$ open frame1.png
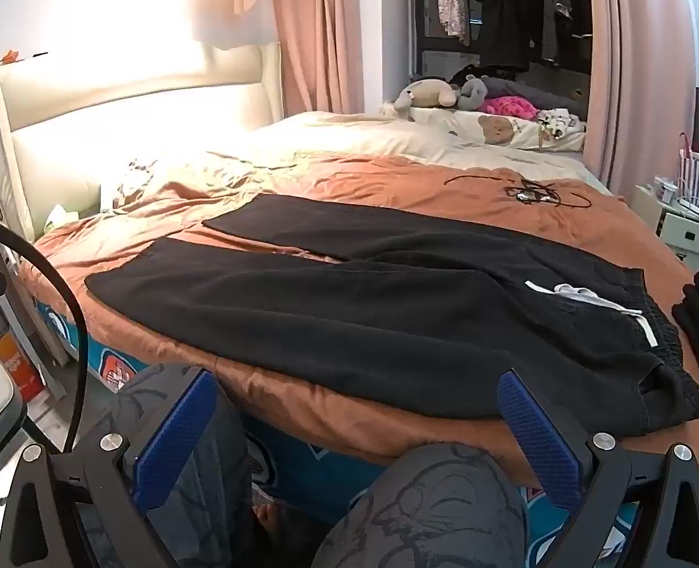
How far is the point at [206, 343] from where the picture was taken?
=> Roughly 238 mm from the viewpoint.
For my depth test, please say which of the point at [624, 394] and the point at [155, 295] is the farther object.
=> That's the point at [155, 295].
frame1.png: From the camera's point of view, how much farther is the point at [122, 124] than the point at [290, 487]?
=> The point at [122, 124] sits 602 mm further back.
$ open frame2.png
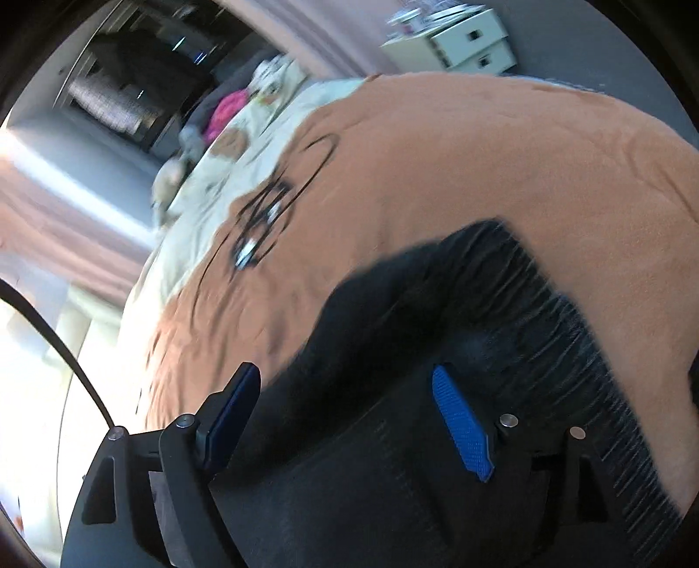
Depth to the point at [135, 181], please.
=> Somewhere near 1087 mm.
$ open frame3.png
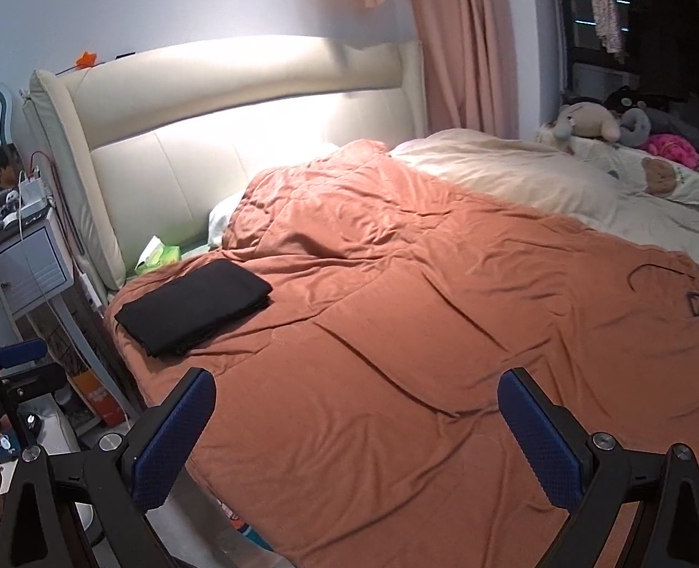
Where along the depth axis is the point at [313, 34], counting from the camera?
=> 1224 mm or so.
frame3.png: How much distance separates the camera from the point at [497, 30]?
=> 1199 mm, roughly.
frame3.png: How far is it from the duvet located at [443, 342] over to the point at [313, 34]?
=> Around 1452 mm, point to point.
